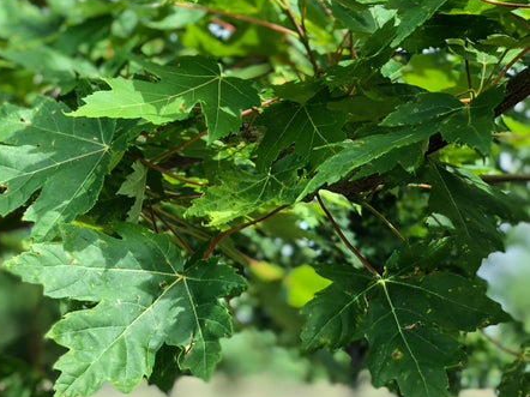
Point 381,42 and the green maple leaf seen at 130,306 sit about 6.9 inches from each other.
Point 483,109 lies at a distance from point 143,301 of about 7.3 inches.
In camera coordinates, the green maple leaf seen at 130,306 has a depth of 25.6 inches.
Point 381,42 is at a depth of 25.7 inches.
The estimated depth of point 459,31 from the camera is 25.9 inches.
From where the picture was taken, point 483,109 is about 24.7 inches away.
